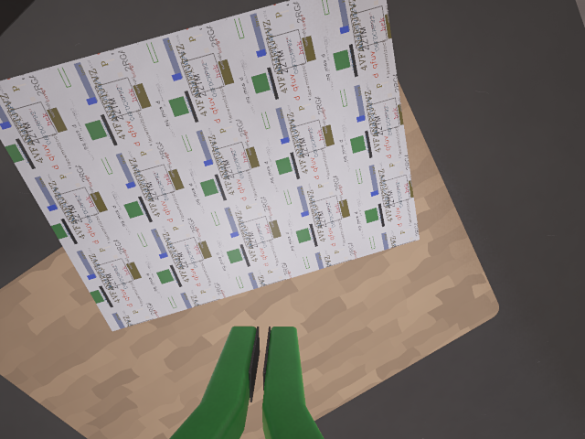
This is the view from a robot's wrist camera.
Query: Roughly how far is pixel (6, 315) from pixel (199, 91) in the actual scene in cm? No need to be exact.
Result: about 25 cm
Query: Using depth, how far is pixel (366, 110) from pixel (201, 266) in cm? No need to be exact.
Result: about 19 cm
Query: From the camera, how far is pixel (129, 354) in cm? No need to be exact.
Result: about 26 cm
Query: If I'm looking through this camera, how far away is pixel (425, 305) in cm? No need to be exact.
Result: about 28 cm
